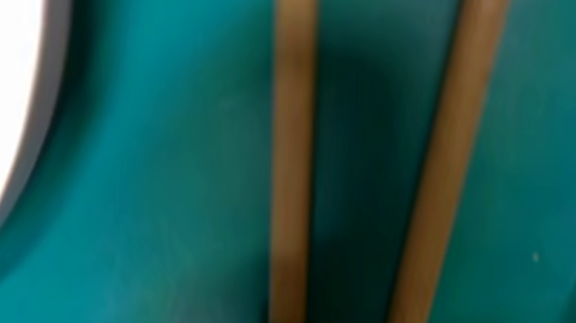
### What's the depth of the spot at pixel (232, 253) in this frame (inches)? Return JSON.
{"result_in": 3.7}

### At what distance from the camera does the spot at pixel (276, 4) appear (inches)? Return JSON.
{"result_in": 3.3}

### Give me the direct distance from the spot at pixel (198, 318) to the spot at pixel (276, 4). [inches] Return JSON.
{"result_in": 2.6}

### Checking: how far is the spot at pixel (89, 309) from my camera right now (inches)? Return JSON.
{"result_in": 4.0}

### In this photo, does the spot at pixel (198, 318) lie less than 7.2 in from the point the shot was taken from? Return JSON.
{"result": true}

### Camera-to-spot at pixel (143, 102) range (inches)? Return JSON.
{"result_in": 3.6}

